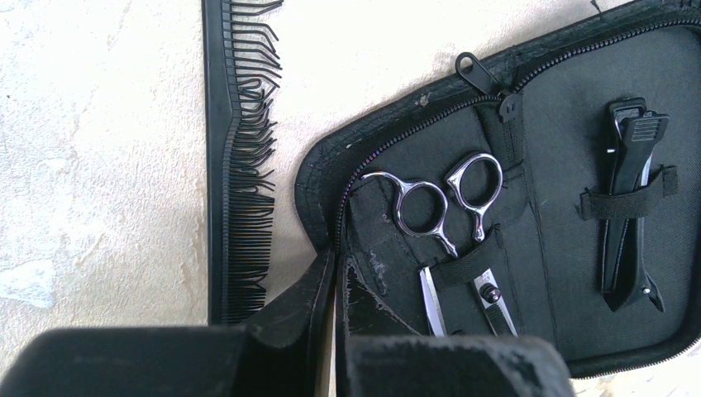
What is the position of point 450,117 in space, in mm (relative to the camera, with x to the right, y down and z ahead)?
(39, -35, 146)

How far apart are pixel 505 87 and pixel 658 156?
0.094 m

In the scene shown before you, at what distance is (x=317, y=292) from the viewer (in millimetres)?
98

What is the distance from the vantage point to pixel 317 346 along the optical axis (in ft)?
0.270

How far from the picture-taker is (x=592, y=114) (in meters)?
0.159

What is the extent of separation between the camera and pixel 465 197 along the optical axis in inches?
6.34

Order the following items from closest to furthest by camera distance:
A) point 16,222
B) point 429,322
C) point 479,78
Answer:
point 16,222
point 479,78
point 429,322

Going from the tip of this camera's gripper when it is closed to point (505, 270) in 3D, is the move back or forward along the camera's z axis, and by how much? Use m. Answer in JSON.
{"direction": "forward", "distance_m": 0.032}

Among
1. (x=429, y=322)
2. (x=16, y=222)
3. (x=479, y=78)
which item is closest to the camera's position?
(x=16, y=222)

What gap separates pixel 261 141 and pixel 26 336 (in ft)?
0.335

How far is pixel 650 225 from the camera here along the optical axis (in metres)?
0.189

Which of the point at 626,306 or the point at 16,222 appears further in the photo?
the point at 626,306

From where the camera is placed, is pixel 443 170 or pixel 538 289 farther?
pixel 538 289

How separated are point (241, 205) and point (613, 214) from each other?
17.2 centimetres

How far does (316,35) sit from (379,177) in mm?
58

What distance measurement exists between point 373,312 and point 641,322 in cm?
21.6

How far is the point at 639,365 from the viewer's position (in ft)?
0.722

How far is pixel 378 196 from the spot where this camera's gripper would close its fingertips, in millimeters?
32

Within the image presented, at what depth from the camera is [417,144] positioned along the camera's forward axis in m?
0.146

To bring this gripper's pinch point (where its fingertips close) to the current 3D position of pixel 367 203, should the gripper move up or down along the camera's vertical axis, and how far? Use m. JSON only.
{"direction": "up", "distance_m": 0.023}

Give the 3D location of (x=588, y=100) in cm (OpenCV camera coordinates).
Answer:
(10.4, -4.5, 15.7)

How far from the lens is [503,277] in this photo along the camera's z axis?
0.596 feet

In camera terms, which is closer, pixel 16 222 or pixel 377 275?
pixel 16 222

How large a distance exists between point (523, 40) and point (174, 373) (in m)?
0.172

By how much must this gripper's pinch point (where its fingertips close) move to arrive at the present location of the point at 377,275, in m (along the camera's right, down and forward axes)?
(0.018, 0.009, 0.013)

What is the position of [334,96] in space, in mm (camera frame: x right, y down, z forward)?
(-8, -39, 133)

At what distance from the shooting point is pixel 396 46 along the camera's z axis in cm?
13.6
